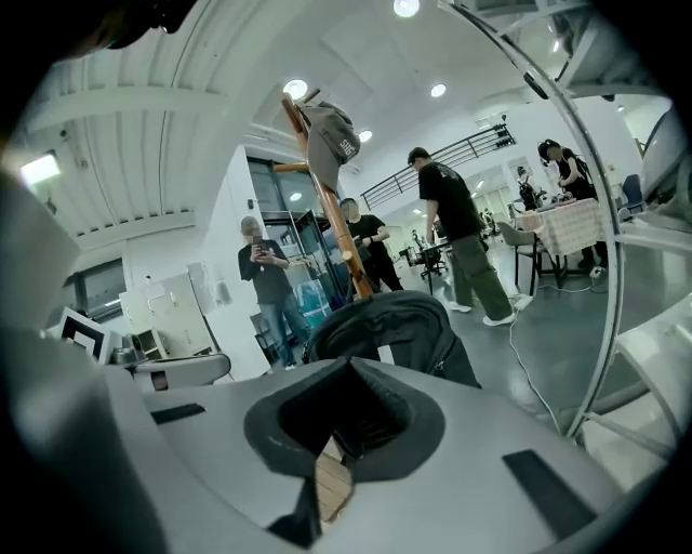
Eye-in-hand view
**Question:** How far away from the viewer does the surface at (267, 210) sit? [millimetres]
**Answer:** 3296

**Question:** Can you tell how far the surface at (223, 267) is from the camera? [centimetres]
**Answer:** 209.3

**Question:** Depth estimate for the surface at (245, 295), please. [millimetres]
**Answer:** 2228

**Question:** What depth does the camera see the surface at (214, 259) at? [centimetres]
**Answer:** 201.9

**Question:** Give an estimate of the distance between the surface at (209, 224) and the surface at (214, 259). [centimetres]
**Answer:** 57.9

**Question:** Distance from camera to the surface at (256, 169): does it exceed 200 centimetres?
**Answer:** Yes

